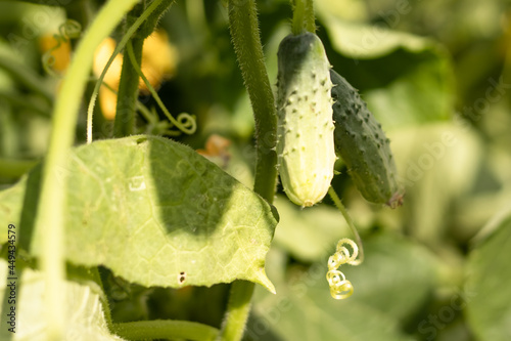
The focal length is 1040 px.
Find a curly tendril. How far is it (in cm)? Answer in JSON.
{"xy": [182, 118], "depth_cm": 64.4}
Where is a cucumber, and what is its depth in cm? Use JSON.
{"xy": [304, 120], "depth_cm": 49.6}
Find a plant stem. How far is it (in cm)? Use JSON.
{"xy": [166, 330], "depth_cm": 55.8}
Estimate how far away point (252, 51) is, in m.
0.519
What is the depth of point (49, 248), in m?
0.403
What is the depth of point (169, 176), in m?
0.516
